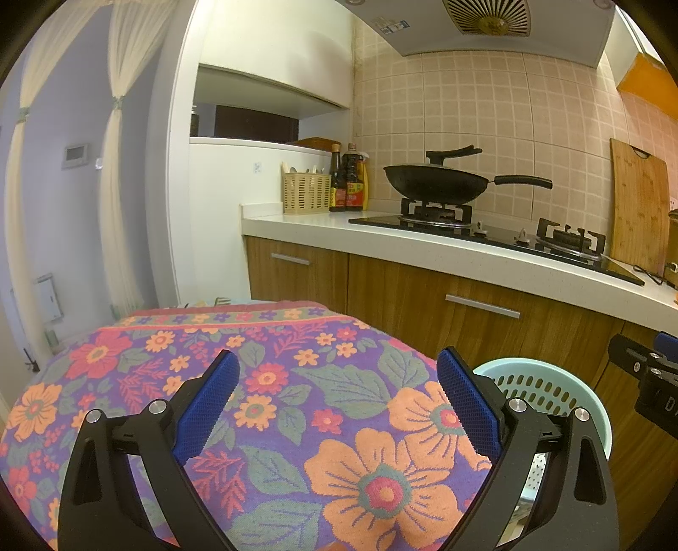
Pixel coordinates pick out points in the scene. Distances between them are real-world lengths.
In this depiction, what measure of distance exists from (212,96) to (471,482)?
47.00 inches

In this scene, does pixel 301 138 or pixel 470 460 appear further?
pixel 301 138

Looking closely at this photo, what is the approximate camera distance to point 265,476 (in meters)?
0.15

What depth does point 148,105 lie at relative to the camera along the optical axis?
0.61 meters

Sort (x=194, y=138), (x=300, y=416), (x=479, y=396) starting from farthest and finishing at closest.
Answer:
1. (x=194, y=138)
2. (x=300, y=416)
3. (x=479, y=396)

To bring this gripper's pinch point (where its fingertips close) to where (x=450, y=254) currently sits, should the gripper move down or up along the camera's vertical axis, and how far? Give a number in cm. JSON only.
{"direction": "up", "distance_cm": 7.9}

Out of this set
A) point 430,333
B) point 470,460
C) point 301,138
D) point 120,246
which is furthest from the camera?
point 301,138

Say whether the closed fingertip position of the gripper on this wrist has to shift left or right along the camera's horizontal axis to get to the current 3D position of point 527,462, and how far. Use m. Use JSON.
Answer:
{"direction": "right", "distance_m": 0.048}

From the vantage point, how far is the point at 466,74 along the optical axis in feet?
2.29

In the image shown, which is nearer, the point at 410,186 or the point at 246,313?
the point at 246,313

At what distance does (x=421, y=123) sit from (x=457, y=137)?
16.4 centimetres

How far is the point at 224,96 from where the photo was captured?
0.76 meters

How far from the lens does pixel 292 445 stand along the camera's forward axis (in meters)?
0.18

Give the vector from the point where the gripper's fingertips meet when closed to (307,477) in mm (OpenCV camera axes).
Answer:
(-23, 110, 21)

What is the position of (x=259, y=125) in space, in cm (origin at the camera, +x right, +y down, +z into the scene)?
(-38.9, -76.3, 107.6)

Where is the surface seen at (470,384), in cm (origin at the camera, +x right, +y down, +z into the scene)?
(4.8, 3.8, 8.1)

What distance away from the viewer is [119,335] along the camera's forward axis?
0.993ft

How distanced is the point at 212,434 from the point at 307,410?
3.58 inches

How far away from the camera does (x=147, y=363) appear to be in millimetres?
256

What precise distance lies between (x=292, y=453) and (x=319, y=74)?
1195 mm

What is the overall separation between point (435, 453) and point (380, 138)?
3.748ft

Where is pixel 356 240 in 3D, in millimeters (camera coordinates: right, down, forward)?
(35, -82, 528)

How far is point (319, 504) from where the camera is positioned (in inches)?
5.08

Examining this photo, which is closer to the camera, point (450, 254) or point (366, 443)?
point (366, 443)

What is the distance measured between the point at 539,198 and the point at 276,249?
35.95 inches

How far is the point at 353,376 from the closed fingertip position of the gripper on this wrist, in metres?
0.15

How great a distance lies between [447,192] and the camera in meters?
0.61
